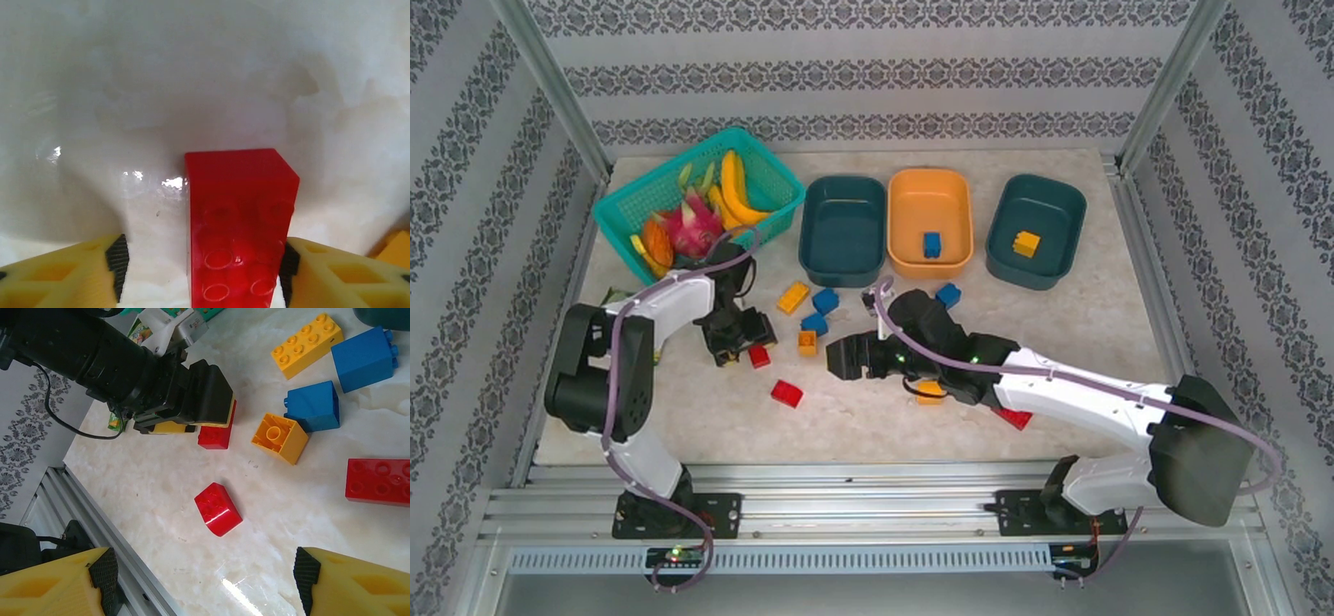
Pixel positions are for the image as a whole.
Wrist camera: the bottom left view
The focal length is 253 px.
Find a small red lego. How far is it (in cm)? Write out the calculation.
Location: (218, 508)
Endpoints: (205, 489), (229, 531)
Span in pixels = sqrt((229 - 205)^2 + (531 - 489)^2) = 48 px
Actual span: about 5.0 cm
Depth = focal length * actual span / span in pixels = 253 * 5.0 / 48 = 26.4 cm
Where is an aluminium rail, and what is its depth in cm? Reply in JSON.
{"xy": [96, 519], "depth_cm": 42.3}
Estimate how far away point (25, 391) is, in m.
0.510
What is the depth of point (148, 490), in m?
0.359
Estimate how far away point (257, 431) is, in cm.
23.0
